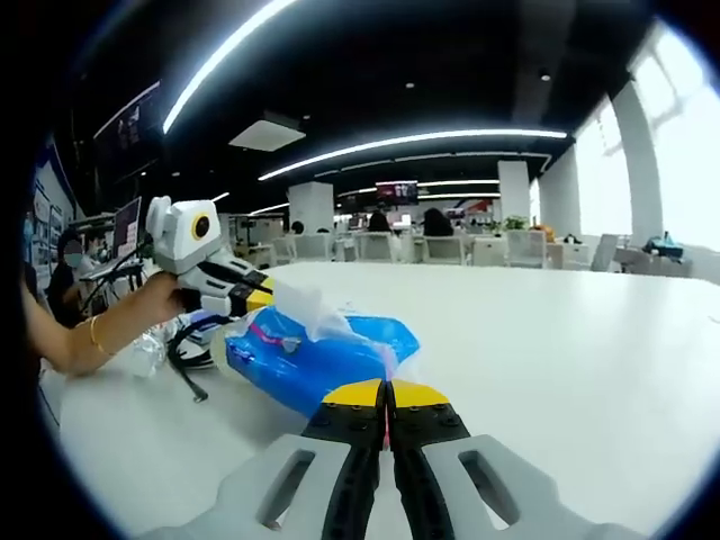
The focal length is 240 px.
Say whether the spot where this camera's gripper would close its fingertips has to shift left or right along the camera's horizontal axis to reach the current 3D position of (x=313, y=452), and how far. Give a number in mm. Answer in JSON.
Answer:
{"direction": "left", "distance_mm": 31}

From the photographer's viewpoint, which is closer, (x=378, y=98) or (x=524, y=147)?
(x=378, y=98)

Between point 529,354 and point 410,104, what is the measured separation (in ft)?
11.381

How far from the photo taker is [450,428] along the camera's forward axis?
0.222 ft

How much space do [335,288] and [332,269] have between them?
389 millimetres

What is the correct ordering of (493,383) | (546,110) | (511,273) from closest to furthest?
1. (493,383)
2. (511,273)
3. (546,110)

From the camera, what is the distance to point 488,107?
2.522m

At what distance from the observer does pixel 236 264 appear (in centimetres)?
25.5

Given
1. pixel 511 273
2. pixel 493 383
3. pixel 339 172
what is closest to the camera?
pixel 493 383

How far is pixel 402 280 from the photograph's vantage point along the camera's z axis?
0.739 meters

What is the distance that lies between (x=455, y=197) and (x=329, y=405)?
207.15 inches

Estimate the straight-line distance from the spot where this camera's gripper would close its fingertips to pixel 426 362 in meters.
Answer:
0.157

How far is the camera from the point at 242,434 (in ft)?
0.468

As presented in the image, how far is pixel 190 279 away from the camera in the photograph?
19.7 centimetres

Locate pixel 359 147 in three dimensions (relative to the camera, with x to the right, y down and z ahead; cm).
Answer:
(-34.3, -226.7, 385.1)

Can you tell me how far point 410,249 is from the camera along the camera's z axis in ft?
9.211

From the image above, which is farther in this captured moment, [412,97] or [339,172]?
[339,172]

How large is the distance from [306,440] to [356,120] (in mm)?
3936

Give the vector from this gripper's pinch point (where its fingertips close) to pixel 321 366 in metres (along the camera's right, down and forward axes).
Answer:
(-0.050, 0.007, 0.023)

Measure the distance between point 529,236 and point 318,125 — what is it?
3370 millimetres

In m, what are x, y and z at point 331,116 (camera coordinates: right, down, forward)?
(-0.701, -2.341, 2.929)

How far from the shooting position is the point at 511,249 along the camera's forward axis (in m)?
2.461

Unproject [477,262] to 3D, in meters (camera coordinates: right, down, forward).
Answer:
(1.188, -0.139, 2.696)

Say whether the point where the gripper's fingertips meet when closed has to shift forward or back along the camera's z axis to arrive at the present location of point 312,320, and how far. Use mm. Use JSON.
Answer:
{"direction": "forward", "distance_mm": 37}

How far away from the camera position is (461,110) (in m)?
2.741

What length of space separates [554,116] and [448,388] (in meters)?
4.104

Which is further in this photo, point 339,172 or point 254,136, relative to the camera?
point 339,172
